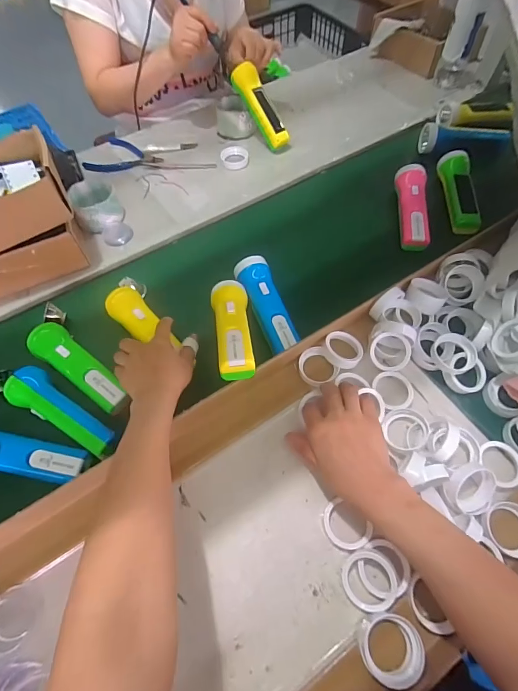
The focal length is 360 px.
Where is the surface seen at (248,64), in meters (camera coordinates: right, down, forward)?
(-0.020, -0.528, 0.684)

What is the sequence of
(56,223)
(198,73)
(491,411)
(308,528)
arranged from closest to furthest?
(308,528) → (491,411) → (56,223) → (198,73)

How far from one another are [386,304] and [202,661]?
45.6 centimetres

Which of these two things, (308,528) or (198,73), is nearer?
(308,528)

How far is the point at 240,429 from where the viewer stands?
0.475 m

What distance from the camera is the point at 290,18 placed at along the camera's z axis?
1.292 meters

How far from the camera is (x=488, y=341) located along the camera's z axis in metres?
0.475

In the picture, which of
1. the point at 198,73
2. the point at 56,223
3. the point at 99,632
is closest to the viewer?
the point at 99,632

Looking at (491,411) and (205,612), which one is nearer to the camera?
(205,612)

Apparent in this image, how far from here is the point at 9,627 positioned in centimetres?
35.9

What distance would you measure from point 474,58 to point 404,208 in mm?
495

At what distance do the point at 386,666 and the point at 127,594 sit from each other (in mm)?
269

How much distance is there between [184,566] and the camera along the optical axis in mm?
392

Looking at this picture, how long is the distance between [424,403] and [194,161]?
1.998ft

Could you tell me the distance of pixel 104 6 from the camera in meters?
0.692

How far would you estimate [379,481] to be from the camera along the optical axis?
34.7 cm

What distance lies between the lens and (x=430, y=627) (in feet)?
1.162

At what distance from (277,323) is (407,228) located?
283 millimetres

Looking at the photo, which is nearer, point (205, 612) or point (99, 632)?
point (99, 632)

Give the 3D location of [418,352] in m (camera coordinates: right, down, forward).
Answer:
(0.213, 0.010, 0.485)

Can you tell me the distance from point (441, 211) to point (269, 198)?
0.317 meters

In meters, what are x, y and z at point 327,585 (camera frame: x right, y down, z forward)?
(0.072, 0.251, 0.382)

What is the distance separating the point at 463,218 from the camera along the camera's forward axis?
607 millimetres
